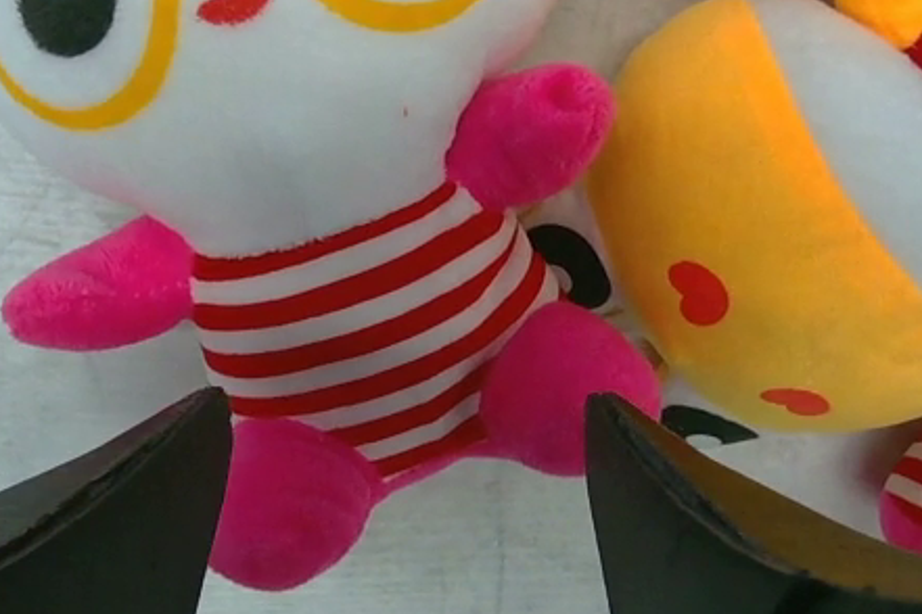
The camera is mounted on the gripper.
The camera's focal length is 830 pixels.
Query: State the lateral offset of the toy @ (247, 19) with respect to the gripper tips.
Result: 28 mm left
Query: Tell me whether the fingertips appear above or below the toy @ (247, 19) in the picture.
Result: below
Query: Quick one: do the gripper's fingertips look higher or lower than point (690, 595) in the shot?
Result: higher
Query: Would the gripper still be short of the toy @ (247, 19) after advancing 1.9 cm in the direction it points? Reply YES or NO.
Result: YES
